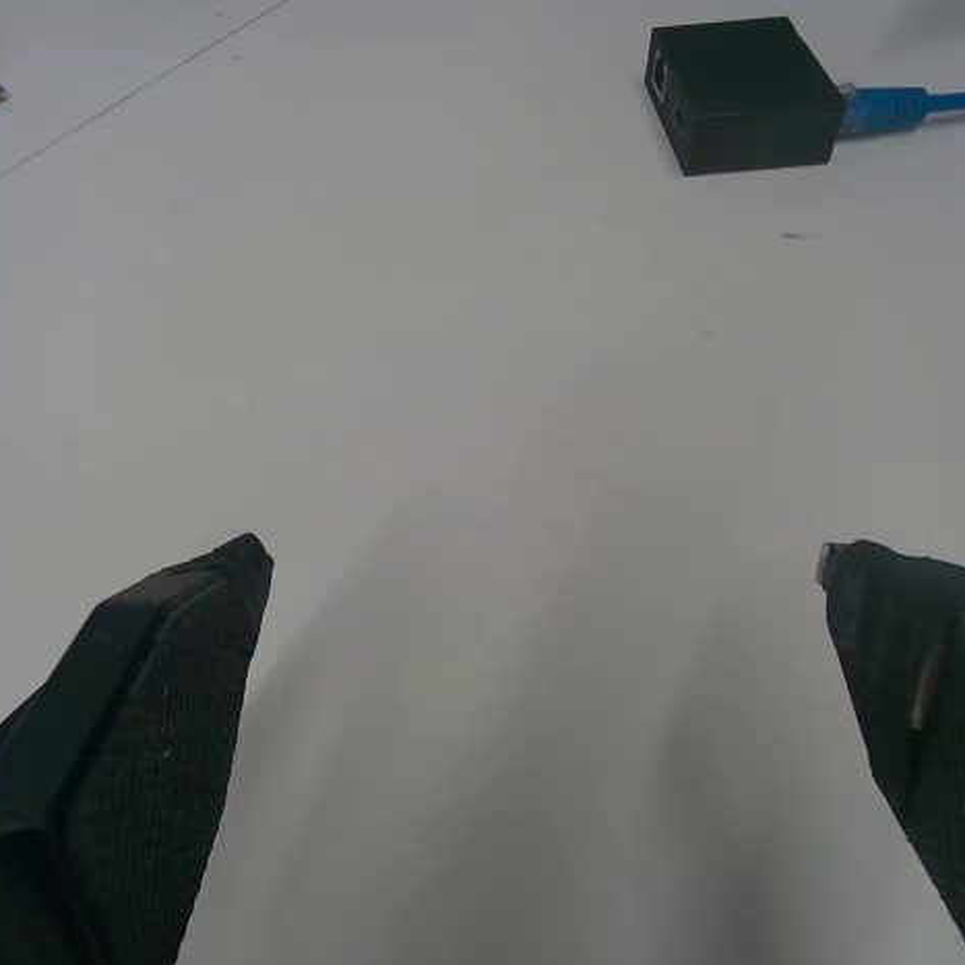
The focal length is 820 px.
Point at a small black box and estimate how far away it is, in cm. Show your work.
Position in the image: (744, 98)
Edge pixels: (653, 103), (836, 87)
Span in pixels = sqrt((836 - 653)**2 + (103 - 87)**2) = 184 px
True span ~ 5.3 cm
Depth = focal length * true span / span in pixels = 820 * 5.3 / 184 = 23.6 cm
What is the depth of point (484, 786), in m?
0.137
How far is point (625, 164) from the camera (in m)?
0.245
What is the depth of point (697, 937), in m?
0.120
